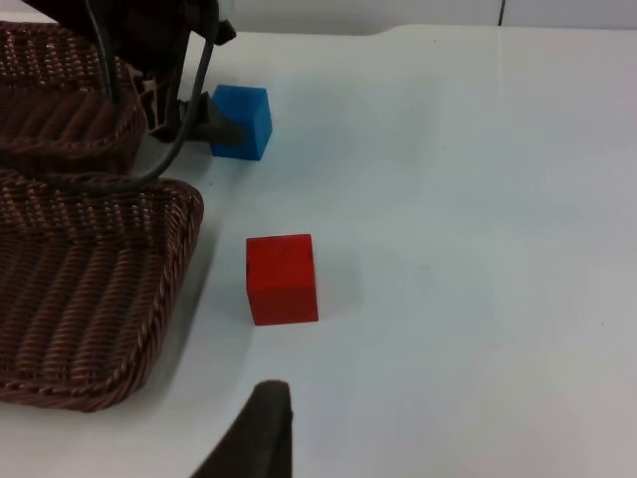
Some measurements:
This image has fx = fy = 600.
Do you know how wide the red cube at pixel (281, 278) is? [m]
Approximately 0.050 m
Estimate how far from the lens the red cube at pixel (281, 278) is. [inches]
Approximately 17.1 in
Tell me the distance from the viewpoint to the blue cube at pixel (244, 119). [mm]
Approximately 554 mm
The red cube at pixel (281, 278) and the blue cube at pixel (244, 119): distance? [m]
Approximately 0.189 m
